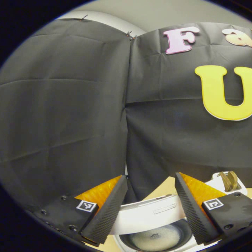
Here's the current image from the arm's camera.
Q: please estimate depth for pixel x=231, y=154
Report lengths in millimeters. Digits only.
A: 332
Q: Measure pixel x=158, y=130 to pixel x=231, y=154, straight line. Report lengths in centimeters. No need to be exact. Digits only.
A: 43
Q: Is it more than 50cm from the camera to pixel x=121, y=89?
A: yes
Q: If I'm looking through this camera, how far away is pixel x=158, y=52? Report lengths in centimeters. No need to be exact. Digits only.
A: 58
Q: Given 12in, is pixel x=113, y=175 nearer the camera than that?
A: no
